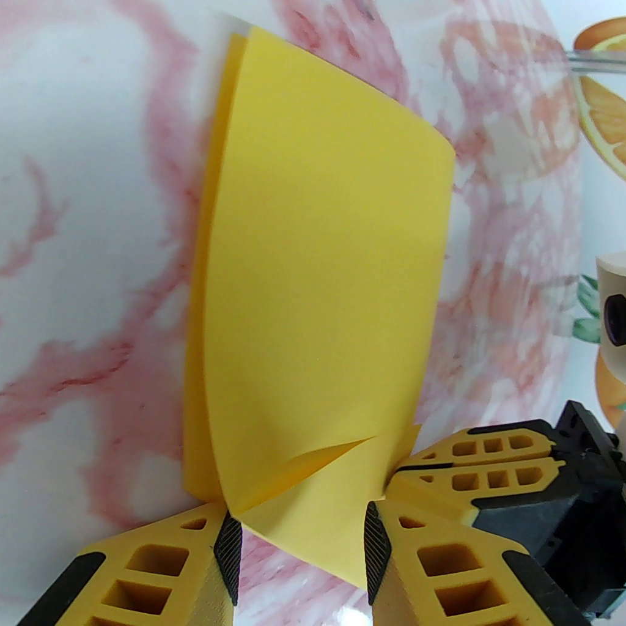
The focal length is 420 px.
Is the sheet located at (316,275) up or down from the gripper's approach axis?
up

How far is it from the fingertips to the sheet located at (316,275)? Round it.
2 inches

